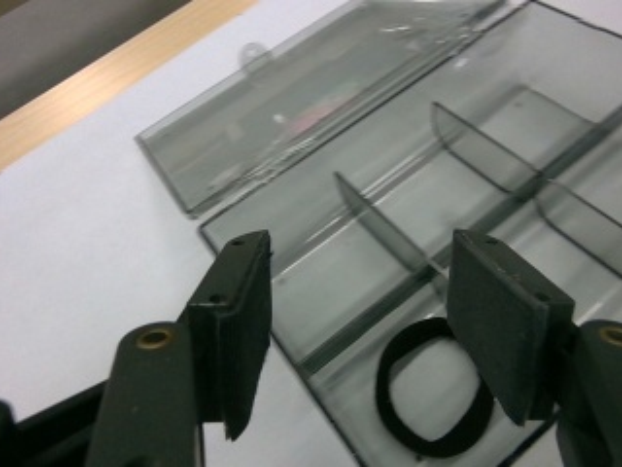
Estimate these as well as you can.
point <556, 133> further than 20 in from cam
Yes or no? no
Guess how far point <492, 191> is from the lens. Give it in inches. Close to 7.4 in.
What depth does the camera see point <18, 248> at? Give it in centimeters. Roughly 23.8 cm.
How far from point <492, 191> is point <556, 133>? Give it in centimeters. approx 4.9 cm
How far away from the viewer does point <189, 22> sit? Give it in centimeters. Point <189, 22> sits about 36.8 cm away.
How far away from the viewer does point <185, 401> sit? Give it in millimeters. Maybe 56 mm.
